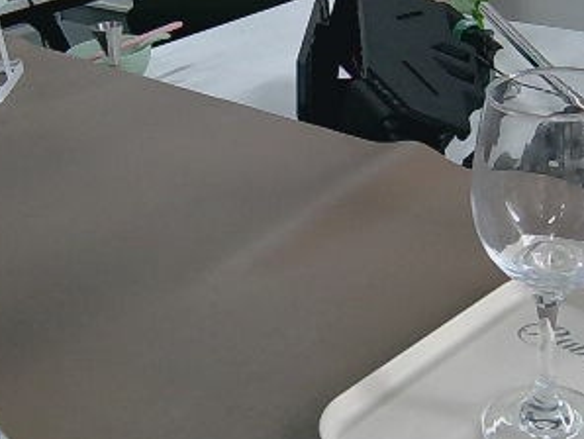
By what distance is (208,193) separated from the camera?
0.81 meters

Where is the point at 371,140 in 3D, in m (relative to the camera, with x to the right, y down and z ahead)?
(0.081, -0.081, 0.916)

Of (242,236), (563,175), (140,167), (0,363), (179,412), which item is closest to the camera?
(563,175)

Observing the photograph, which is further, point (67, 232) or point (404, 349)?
point (67, 232)

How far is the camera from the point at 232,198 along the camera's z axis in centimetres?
79.5

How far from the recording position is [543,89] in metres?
0.43

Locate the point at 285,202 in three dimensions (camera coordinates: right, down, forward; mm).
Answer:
(-6, -14, 776)

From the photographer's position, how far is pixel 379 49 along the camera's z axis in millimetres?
956

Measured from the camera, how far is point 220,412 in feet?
1.78

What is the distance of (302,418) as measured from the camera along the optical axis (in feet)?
1.73

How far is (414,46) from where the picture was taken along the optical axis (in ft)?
3.25

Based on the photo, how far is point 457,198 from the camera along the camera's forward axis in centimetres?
74.8

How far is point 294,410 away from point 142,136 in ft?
1.58

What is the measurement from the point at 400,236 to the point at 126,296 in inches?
8.39

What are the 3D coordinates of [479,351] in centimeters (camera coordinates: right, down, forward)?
(11.7, 8.2, 56.3)

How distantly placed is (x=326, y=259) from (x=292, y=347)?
0.370 ft

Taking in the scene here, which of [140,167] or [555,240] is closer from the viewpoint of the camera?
[555,240]

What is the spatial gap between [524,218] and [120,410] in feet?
0.92

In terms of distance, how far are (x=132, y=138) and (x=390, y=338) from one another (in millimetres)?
458

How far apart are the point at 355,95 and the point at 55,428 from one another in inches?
19.07

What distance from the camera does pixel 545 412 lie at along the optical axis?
1.607 ft

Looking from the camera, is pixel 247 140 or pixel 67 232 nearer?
pixel 67 232

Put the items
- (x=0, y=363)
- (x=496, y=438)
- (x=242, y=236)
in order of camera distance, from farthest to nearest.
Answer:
(x=242, y=236), (x=0, y=363), (x=496, y=438)
